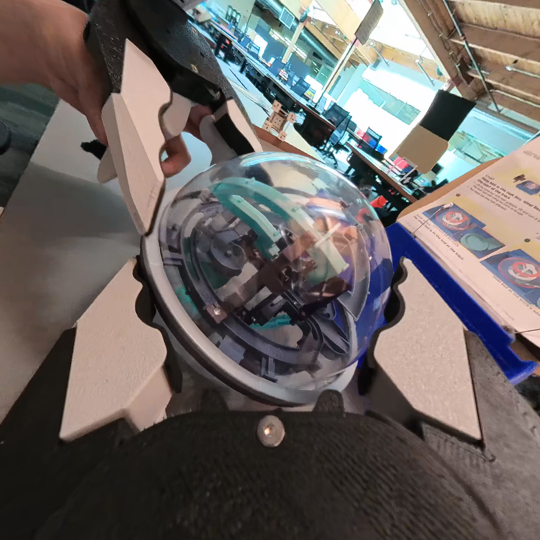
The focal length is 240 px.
Measure the point at (338, 121) to the point at (15, 272), straight line.
A. 268.4 cm
B. 158.5 cm
C. 454.3 cm

C.

Distance of the point at (179, 266) from the lens?
A. 2.8 cm
B. 11.1 cm
C. 21.9 cm
D. 5.6 cm

B.

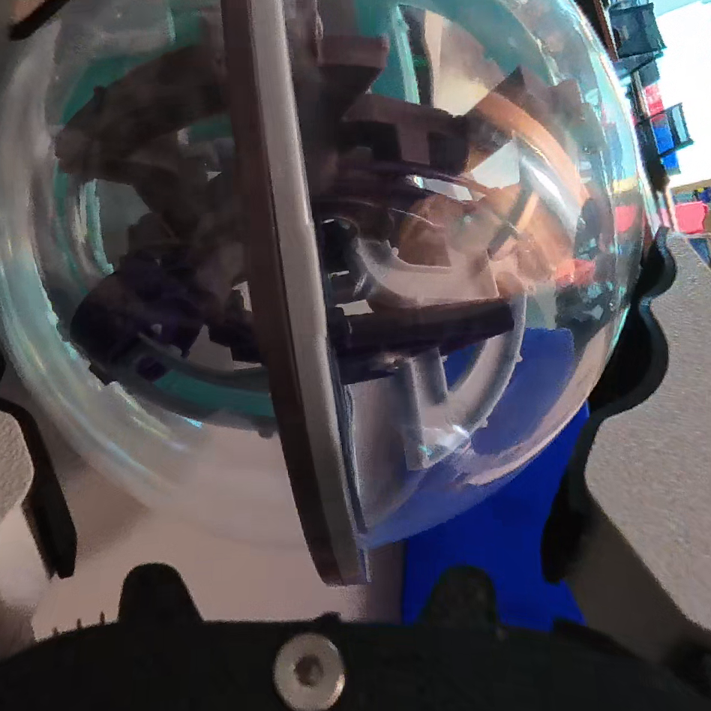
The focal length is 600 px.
Measure the point at (253, 7) to the point at (253, 417), straight line.
A. 1.2 cm
B. 2.1 cm
C. 6.2 cm
D. 3.6 cm

C.

Distance of the point at (144, 469) from the lens?
A. 7.4 cm
B. 10.8 cm
C. 5.1 cm

B.

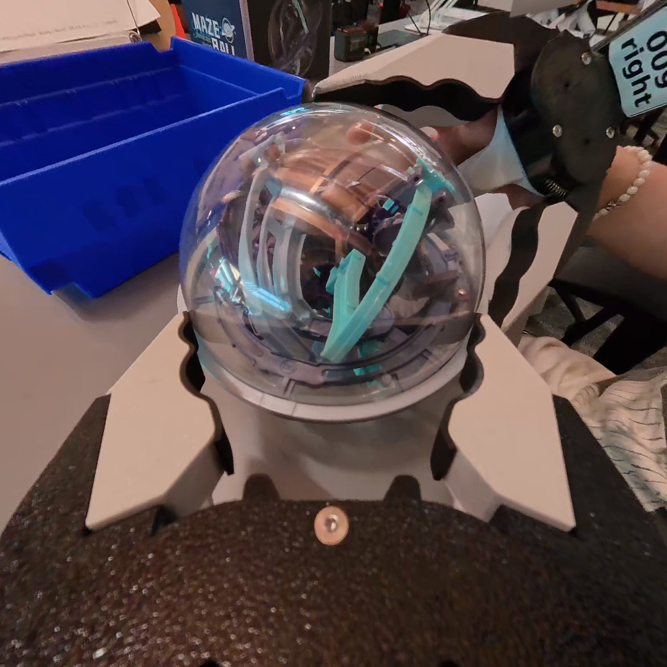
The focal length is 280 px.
Measure the point at (187, 164) to the point at (72, 174), straight line.
A. 8.3 cm
B. 12.4 cm

A.

Distance of the point at (72, 174) from the lens?
A. 52.6 cm
B. 17.9 cm
C. 30.7 cm

B.

